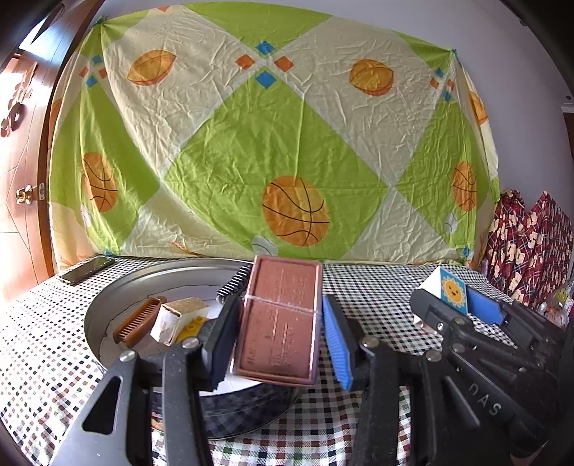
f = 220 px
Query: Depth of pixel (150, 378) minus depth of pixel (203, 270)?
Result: -28.6 cm
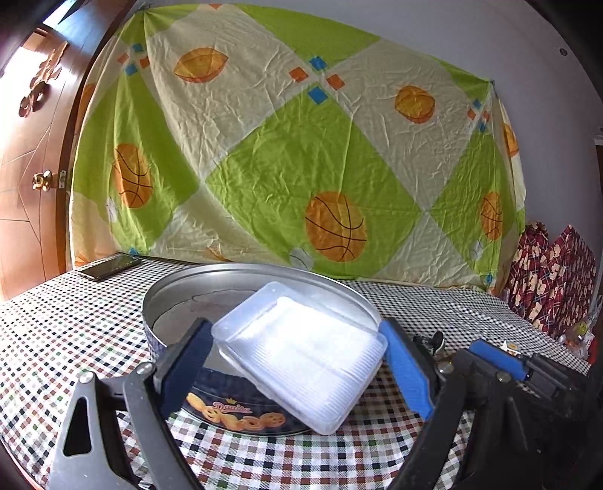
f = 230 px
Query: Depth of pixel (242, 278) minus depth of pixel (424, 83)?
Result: -6.8 cm
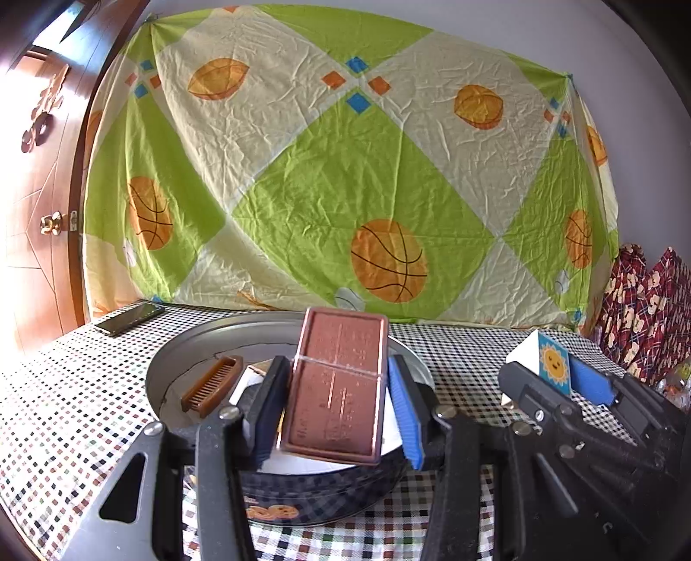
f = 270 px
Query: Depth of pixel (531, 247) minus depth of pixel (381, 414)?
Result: 38.5 cm
